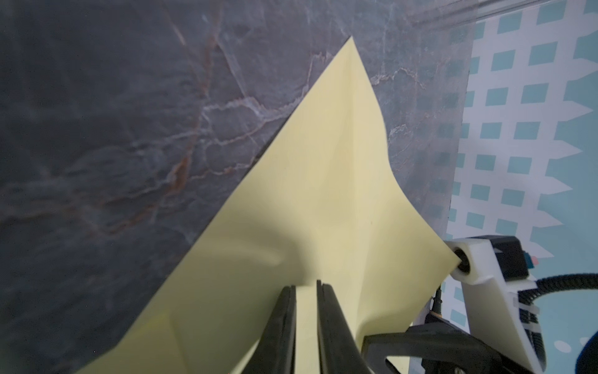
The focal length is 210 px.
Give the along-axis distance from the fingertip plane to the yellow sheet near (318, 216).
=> 2.3 cm
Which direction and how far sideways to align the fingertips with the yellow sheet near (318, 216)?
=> right 0.8 cm
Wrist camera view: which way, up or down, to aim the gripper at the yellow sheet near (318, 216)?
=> up
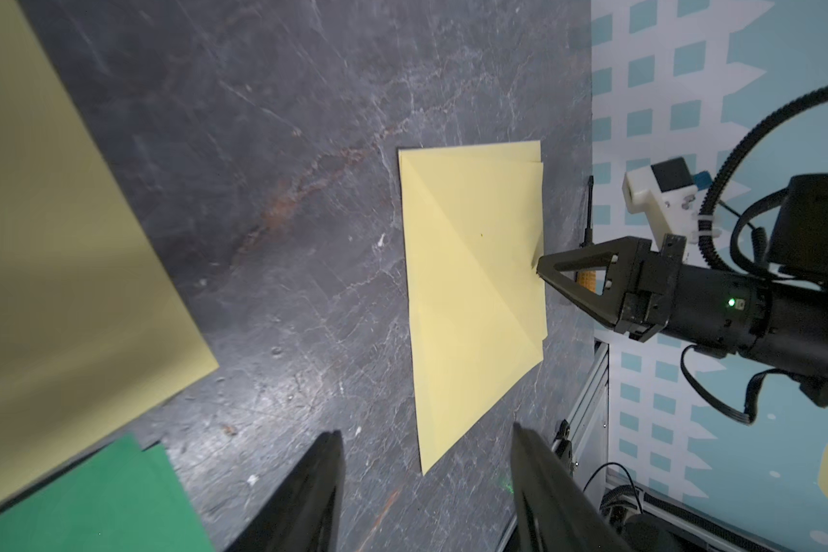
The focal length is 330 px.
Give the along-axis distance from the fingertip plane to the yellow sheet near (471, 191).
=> 16.6 cm
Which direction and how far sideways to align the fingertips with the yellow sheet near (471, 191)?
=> right 3.5 cm
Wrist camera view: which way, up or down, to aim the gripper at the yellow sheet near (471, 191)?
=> up
